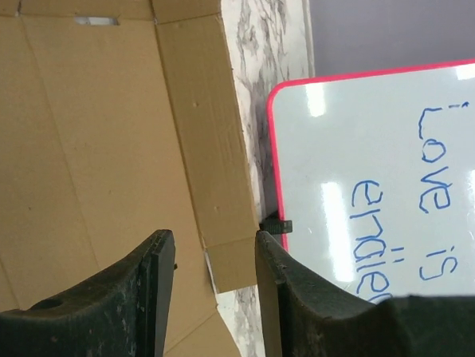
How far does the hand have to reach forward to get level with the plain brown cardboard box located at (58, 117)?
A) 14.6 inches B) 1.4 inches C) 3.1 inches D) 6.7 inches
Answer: C
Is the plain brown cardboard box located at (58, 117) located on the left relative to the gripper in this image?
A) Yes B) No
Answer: A
